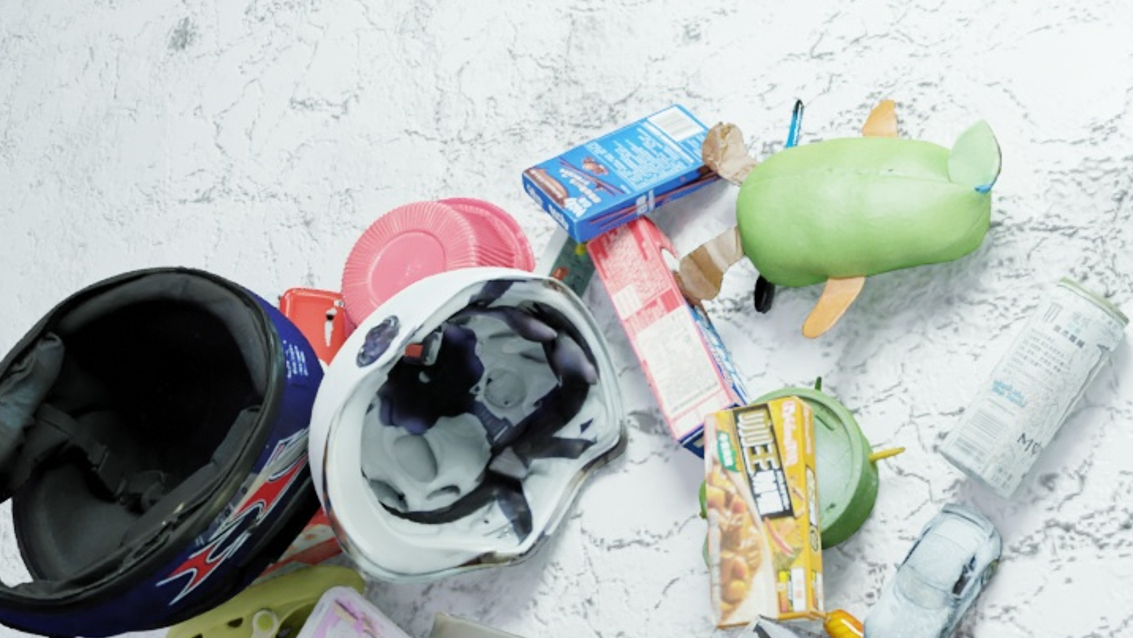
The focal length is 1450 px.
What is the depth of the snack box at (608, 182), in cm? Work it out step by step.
Endpoints: (540, 206), (708, 129)
True size ≈ 15.1 cm
Size in the image = √((708 − 540)² + (206 − 129)²) = 185 px
Depth = focal length × true size ÷ size in the image = 1450 × 15.1 ÷ 185 = 118.4 cm
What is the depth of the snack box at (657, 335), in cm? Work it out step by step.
Endpoints: (604, 233), (702, 449)
True size ≈ 18.7 cm
Size in the image = √((702 − 604)² + (449 − 233)²) = 237 px
Depth = focal length × true size ÷ size in the image = 1450 × 18.7 ÷ 237 = 114.4 cm
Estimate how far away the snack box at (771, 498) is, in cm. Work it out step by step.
Endpoints: (758, 402), (774, 619)
True size ≈ 15.0 cm
Size in the image = √((774 − 758)² + (619 − 402)²) = 218 px
Depth = focal length × true size ÷ size in the image = 1450 × 15.0 ÷ 218 = 99.8 cm
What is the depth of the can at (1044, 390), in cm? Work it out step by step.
Endpoints: (1099, 296), (968, 476)
True size ≈ 15.0 cm
Size in the image = √((1099 − 968)² + (476 − 296)²) = 223 px
Depth = focal length × true size ÷ size in the image = 1450 × 15.0 ÷ 223 = 97.5 cm
